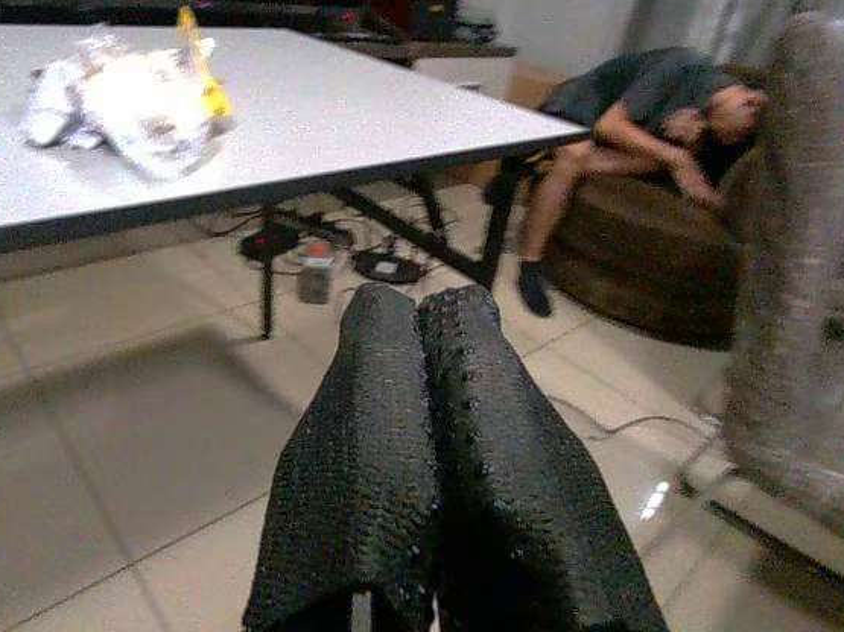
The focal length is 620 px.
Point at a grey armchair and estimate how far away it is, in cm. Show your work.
Location: (797, 283)
Edges: (788, 22), (788, 502)
Size in pixels = 502 - 22 = 480 px
True size ≈ 58.4 cm
Distance from the camera = focal length × true size / size in pixels = 620 × 58.4 / 480 = 75.4 cm
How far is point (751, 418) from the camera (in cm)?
77.1
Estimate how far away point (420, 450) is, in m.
0.061
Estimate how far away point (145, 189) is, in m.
0.451
